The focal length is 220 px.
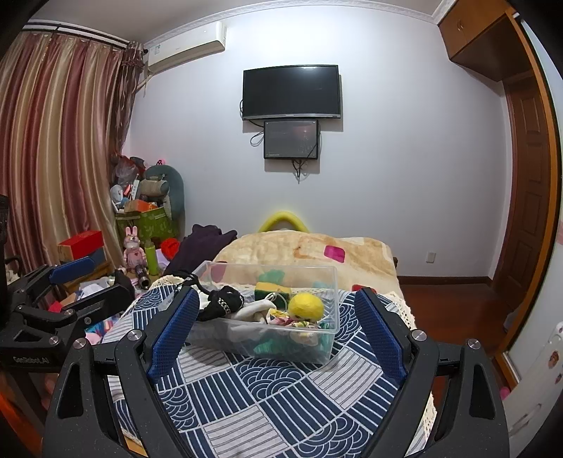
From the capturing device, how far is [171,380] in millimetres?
225

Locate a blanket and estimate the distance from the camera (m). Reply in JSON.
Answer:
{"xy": [303, 250], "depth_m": 0.831}

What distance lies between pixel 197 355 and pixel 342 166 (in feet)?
4.889

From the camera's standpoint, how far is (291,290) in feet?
1.286

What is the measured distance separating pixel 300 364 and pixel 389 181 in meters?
1.517

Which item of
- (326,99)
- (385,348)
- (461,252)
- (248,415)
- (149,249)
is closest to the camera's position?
(385,348)

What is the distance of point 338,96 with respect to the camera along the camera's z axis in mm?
1266

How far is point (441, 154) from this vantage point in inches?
48.69

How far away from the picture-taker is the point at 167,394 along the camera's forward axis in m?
0.201

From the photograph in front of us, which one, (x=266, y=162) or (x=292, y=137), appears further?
(x=266, y=162)

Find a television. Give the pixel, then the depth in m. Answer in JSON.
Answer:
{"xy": [291, 92], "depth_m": 1.320}

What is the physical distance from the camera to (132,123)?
5.598ft

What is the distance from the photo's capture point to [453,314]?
113.7cm

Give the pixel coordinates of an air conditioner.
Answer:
[186, 44]

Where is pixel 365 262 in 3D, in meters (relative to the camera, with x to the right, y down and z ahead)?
(0.347, 0.111, 0.791)

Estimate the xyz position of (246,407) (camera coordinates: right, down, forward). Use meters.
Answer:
(-0.034, 0.203, 0.193)

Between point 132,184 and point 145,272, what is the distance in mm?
1098

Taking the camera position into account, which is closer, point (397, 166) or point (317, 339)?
point (317, 339)

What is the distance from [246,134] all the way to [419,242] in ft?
5.309

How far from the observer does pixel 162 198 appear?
167.2 centimetres
